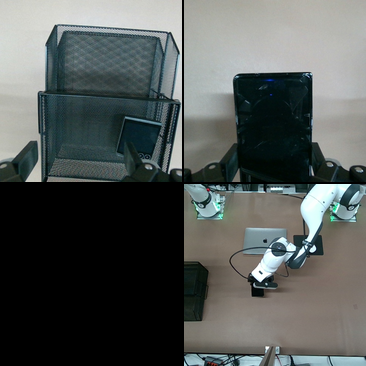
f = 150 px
What's the depth to the longer black phone located at <273, 121>?
13.2 centimeters
Determine the distance from pixel <314, 85> to the longer black phone located at <273, 121>.
16.5 centimeters
How much distance separates the camera from pixel <200, 77>?
21.7 centimeters
Pixel <207, 133> and pixel <270, 91>: which one is nearer to the camera?
pixel <270, 91>
